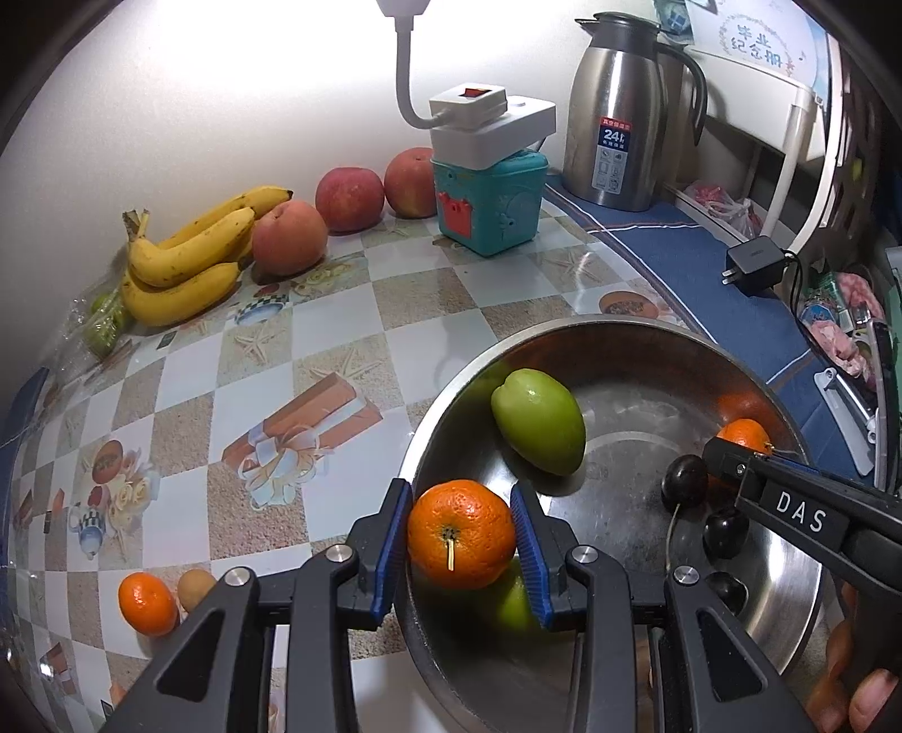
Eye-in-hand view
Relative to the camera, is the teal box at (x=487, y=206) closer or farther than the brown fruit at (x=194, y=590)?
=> farther
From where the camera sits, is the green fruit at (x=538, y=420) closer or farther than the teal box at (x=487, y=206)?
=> closer
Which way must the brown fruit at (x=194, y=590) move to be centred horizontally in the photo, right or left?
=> right
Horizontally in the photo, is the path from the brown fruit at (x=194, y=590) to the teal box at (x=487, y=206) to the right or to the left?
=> right
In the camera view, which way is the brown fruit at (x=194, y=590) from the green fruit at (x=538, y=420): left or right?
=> left
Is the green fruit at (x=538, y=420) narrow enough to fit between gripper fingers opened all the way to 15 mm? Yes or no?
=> No.
